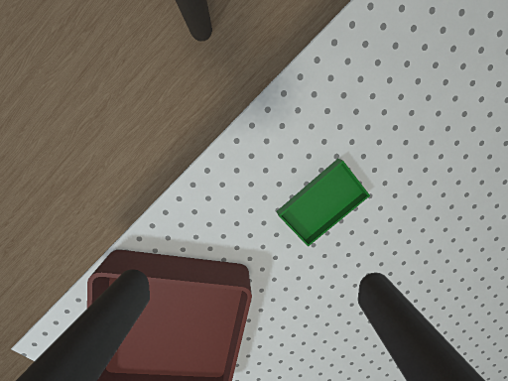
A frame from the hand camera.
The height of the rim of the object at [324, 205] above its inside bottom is 1.7 cm.
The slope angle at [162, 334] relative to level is 0°.
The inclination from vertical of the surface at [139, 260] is 0°.
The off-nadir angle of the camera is 18°.
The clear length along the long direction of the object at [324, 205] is 13.3 cm.
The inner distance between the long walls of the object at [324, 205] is 7.7 cm.
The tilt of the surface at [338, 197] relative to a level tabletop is 0°.
